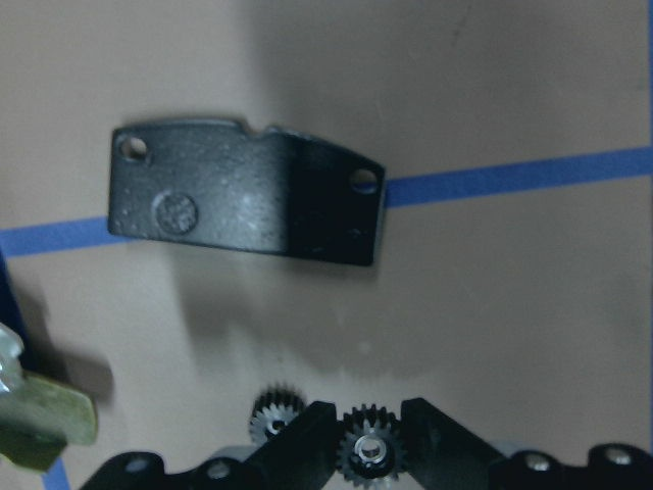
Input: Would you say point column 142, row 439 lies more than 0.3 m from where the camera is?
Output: no
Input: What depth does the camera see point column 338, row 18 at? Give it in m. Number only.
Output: 0.154
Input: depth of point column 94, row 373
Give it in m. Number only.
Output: 0.175
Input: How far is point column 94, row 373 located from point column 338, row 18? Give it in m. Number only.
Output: 0.152
